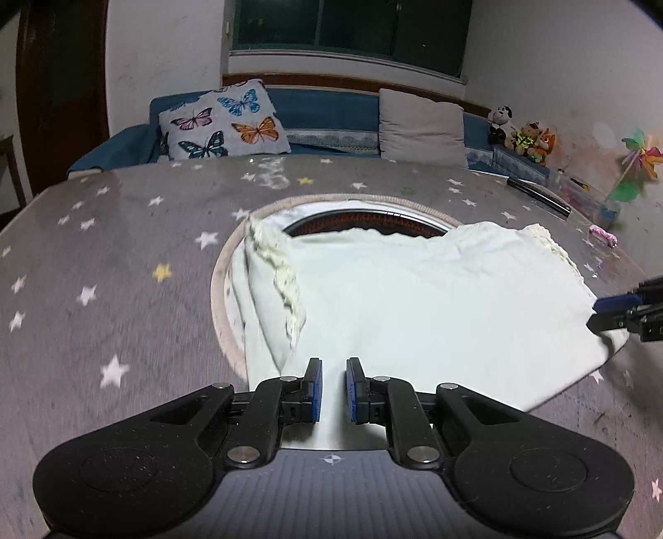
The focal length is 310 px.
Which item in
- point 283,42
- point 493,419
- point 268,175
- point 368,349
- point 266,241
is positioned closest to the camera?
point 493,419

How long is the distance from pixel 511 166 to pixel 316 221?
1.95 meters

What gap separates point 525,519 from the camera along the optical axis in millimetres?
34

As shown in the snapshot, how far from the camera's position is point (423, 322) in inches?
8.37

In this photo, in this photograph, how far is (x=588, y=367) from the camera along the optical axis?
195 millimetres

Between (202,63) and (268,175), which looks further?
(202,63)

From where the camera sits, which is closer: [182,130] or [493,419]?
[493,419]

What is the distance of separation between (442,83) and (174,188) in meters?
2.73

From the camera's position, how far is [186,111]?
123.7 cm

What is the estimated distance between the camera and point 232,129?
4.218 ft

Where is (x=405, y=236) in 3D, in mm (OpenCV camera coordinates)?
(75, -57, 319)

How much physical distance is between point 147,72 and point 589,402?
222.2 centimetres

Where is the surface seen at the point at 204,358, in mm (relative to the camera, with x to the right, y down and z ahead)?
(-83, 43, 182)

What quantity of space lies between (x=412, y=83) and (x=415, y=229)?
2506 millimetres

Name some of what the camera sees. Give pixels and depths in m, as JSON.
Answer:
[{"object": "grey cover", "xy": [124, 248], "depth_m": 0.261}]

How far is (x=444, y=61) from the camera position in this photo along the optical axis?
83.76 inches

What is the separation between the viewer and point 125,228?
289 mm

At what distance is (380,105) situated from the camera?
158.0 cm
